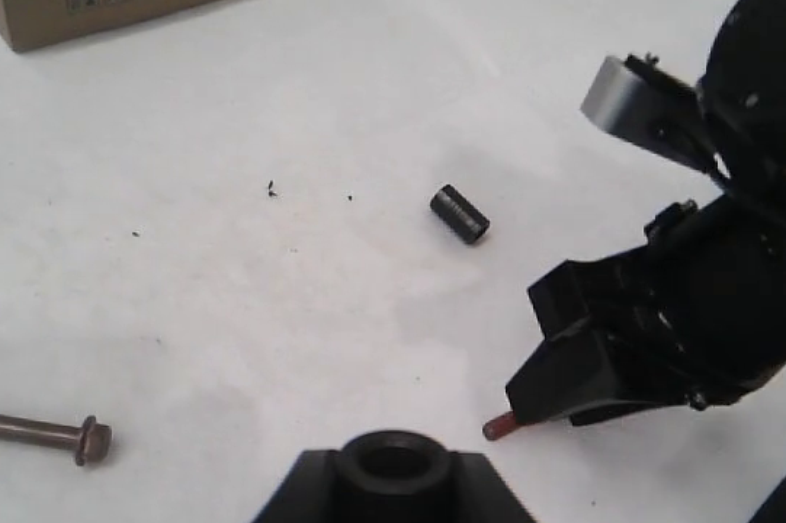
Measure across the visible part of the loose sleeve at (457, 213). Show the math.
Real size ≈ 3.6 cm
Endpoints: (436, 192), (482, 237)
Size in pixels = √((482 − 436)² + (237 − 192)²) = 64 px
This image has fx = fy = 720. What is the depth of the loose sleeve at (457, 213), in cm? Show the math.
Depth = focal length × real size ÷ size in pixels = 720 × 3.6 ÷ 64 = 40.5 cm
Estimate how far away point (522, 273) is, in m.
0.403
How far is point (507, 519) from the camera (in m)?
0.092
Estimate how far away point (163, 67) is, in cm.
40.3
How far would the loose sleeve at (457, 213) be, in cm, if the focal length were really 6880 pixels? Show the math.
Depth = focal length × real size ÷ size in pixels = 6880 × 3.6 ÷ 64 = 387.0 cm
